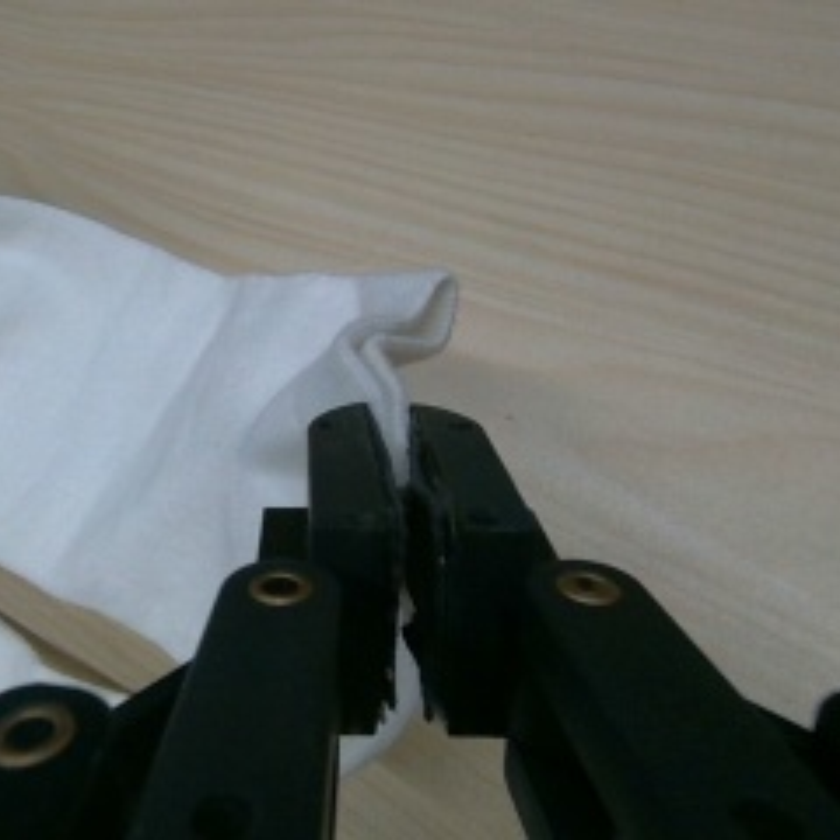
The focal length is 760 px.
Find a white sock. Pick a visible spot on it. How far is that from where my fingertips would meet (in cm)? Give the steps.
Where the fingertips would meet: at (380, 463), depth: about 11.2 cm
White sock: at (68, 390), depth: about 18.6 cm
Ahead = object depth - fingertip depth = 18.6 - 11.2 = 7.4 cm
Right of the fingertips: about -7.0 cm
Down from the fingertips: about -1.4 cm
Straight-line distance = sqrt(ahead^2 + right^2 + down^2) = sqrt(7.4^2 + (-7.0)^2 + (-1.4)^2) = 10.3 cm
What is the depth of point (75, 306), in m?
0.190
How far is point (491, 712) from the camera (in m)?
0.077
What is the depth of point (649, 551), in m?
0.161
